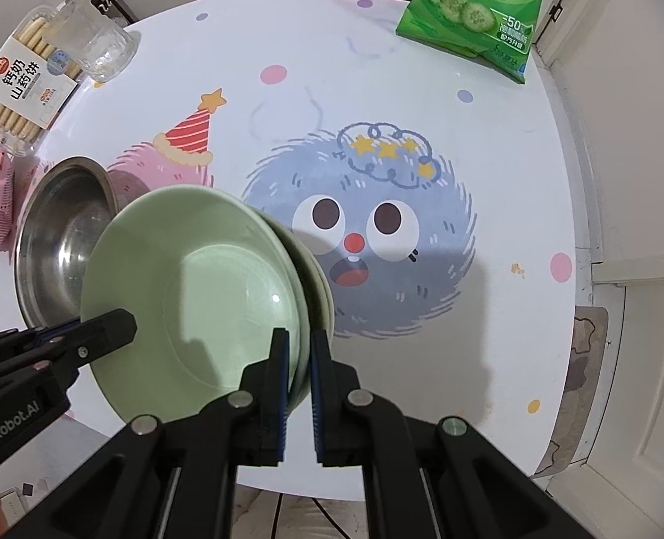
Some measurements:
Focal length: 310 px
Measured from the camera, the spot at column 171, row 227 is 13.8 centimetres away.
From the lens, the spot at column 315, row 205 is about 22.8 centimetres away.
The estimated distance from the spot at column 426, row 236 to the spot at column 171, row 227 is 17.0 centimetres.
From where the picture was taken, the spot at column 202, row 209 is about 13.3 centimetres away.
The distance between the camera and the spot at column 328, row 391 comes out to 8.5 centimetres.
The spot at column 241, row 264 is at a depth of 16.2 centimetres.
